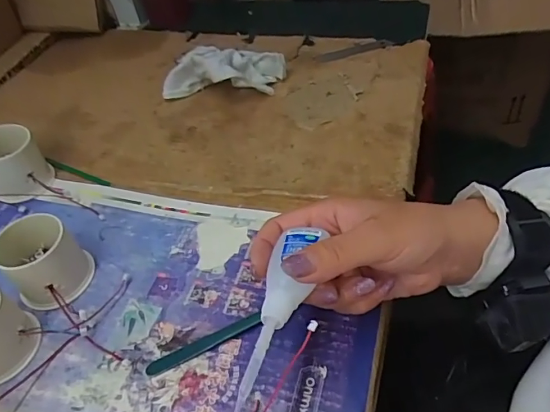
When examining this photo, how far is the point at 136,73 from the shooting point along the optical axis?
1.861 ft

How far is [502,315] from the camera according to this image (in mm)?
274

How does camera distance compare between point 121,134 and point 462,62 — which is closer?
point 121,134

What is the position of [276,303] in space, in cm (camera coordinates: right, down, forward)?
(0.1, 5.2, 23.7)

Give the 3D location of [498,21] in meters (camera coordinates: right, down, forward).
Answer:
(0.510, -0.421, 1.016)

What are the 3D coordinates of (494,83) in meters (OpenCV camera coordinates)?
(0.633, -0.352, 1.285)

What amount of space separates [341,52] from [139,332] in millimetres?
403

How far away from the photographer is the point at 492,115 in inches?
53.99

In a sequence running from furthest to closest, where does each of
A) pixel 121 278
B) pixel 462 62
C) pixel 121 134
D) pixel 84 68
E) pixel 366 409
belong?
pixel 462 62
pixel 84 68
pixel 121 134
pixel 121 278
pixel 366 409

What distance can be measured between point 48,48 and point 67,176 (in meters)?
0.29

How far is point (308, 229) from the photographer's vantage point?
26.9 centimetres

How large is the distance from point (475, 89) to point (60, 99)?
114.5 centimetres

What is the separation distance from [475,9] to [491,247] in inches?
39.14

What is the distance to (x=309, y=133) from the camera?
44.6 centimetres

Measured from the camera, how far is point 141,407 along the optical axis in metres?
0.28

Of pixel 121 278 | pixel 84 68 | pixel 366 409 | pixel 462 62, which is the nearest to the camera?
pixel 366 409

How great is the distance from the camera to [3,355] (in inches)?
12.09

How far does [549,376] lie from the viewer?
0.28 metres

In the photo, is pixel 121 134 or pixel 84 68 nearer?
pixel 121 134

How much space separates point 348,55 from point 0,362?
0.47 metres

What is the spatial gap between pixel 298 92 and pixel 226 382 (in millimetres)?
326

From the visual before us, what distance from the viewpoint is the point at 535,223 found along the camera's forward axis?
0.932 ft

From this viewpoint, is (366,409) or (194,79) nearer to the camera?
(366,409)
